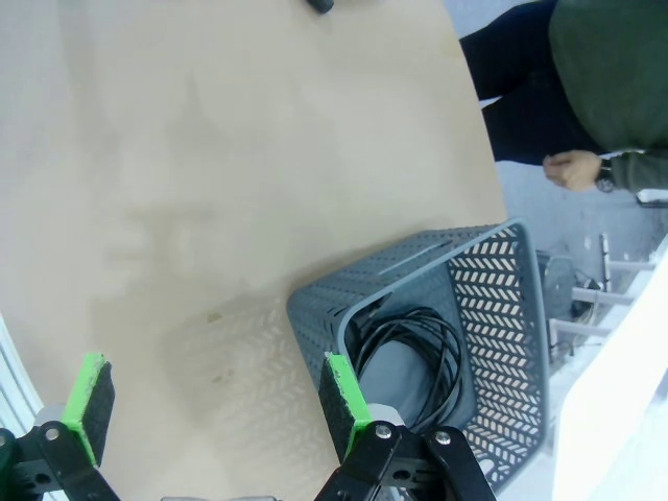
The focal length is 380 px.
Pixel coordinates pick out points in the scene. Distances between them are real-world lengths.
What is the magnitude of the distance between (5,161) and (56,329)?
164 mm

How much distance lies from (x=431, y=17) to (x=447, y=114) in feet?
0.389

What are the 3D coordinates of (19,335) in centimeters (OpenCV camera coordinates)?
(-28.8, 6.8, 26.7)

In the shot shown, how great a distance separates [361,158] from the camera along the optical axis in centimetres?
34.0

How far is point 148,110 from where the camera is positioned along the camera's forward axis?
1.038ft

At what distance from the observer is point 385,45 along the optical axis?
1.114 ft

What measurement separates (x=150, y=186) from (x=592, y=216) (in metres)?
2.092

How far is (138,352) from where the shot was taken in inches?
12.66

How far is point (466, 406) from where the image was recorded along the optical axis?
414 millimetres

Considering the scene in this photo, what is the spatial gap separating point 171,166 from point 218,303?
0.137m

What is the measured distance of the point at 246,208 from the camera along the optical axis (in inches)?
13.36

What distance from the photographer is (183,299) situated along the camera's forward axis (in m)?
0.338

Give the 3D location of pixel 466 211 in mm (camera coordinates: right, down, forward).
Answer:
(131, -48, 342)

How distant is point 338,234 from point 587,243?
1899 mm

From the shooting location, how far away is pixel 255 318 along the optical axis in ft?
1.117

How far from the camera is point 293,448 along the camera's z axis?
34.2 centimetres

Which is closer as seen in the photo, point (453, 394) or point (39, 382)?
point (39, 382)

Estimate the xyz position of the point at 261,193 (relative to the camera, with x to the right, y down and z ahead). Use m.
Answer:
(-0.060, -0.063, 0.339)

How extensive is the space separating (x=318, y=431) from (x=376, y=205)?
0.221 m
